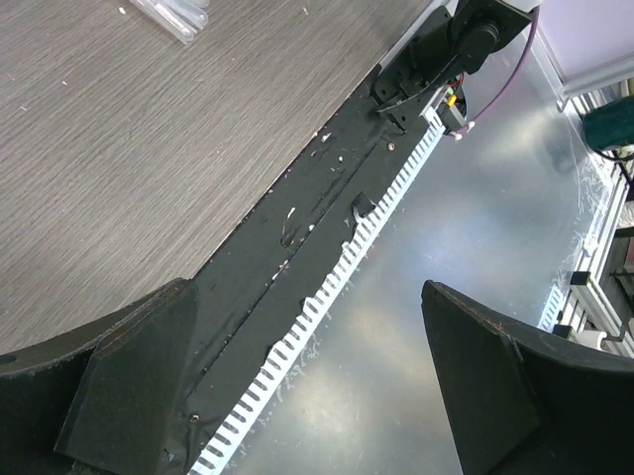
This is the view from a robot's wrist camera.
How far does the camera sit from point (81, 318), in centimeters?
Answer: 28.8 centimeters, roughly.
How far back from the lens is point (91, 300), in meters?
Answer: That's 0.292 meters.
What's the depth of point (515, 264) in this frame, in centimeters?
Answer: That's 58.8 centimeters.
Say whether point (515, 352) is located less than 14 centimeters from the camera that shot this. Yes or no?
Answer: Yes
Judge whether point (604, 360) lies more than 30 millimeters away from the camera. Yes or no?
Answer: Yes
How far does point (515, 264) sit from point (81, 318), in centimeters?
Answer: Looks like 56.4 centimeters.
